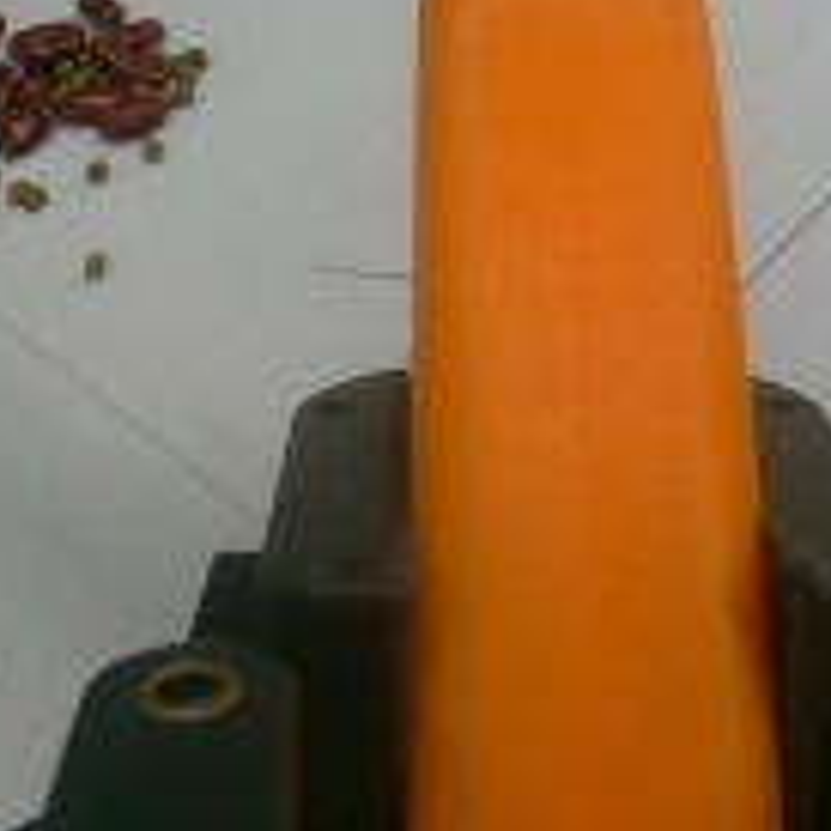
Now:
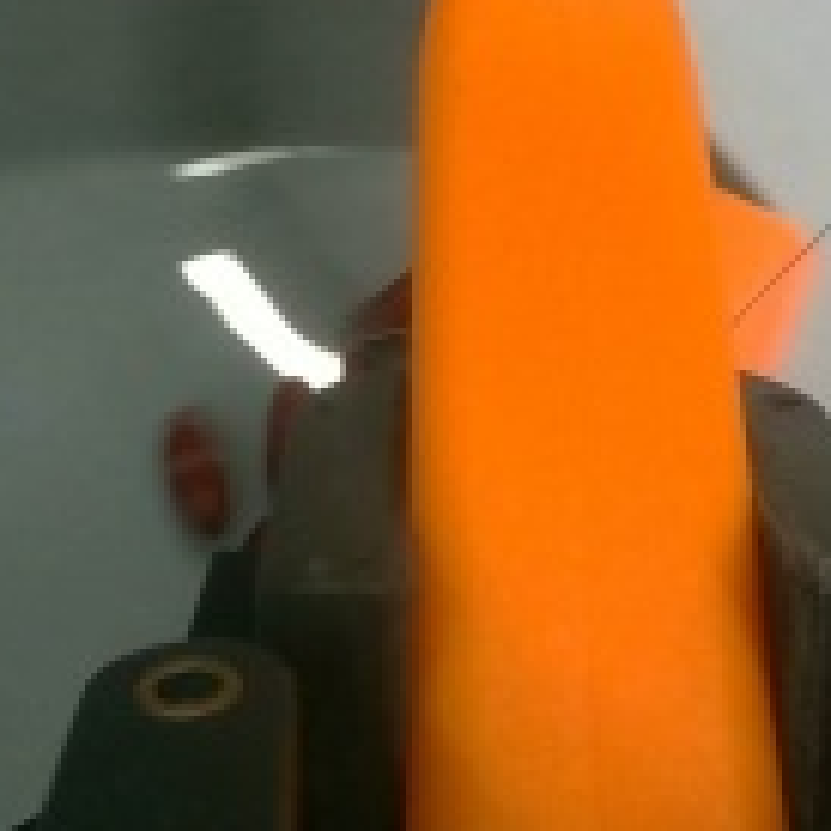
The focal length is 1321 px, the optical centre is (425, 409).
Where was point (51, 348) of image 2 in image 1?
out of view
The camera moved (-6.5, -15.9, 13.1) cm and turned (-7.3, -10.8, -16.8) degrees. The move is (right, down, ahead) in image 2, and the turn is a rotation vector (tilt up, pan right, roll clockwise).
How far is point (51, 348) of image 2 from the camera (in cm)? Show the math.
In image 1: out of view, so can't triangulate
Estimated depth ≈ 17.9 cm
